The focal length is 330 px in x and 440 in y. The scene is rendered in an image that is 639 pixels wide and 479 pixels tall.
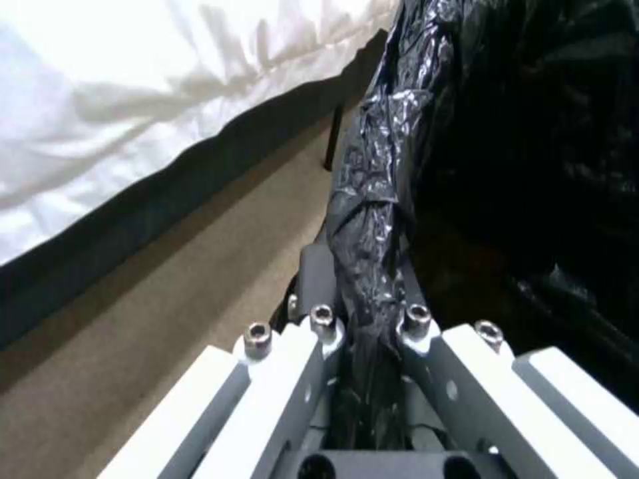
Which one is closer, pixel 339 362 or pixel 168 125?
pixel 339 362

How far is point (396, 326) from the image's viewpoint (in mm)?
99

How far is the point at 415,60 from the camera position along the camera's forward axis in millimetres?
137

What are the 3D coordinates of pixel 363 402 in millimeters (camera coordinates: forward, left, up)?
(93, -13, -35)

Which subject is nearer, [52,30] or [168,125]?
[52,30]

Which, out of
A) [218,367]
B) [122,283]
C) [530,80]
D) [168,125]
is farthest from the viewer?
[122,283]

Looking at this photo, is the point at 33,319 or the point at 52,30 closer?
the point at 52,30

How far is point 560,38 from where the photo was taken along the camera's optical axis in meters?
0.162

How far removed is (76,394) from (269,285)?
1.120 ft

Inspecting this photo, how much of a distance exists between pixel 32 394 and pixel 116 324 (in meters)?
0.124

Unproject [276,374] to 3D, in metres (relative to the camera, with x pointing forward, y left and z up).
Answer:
(0.078, 0.010, -0.024)

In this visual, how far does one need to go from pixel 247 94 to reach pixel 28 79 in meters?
0.230

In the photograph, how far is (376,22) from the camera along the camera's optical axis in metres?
0.639

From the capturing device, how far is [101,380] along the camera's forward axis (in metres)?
0.495

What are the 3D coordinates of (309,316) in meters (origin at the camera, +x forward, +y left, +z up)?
(0.104, 0.003, -0.019)

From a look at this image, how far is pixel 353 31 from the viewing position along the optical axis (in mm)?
517

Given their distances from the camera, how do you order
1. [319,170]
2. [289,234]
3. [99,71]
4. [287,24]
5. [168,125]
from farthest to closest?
[319,170] > [289,234] > [287,24] > [168,125] > [99,71]

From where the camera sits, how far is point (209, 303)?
621 millimetres

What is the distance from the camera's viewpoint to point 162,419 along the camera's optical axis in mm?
66

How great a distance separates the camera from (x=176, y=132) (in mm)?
314

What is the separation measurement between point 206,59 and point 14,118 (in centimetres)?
14.8

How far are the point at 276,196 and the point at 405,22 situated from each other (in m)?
0.724

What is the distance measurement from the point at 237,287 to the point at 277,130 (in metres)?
0.250
